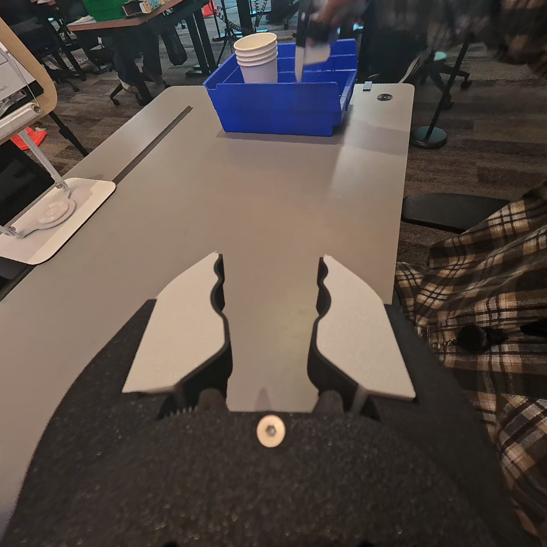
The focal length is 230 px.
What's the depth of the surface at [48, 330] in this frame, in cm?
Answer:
33.3 cm
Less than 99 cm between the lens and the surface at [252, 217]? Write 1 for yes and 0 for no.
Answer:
1
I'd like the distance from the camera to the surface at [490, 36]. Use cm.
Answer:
34.5 cm
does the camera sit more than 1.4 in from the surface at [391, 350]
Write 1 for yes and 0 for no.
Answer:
1
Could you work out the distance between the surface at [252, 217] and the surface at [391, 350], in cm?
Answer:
35.9 cm
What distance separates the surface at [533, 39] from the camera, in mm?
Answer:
321 mm
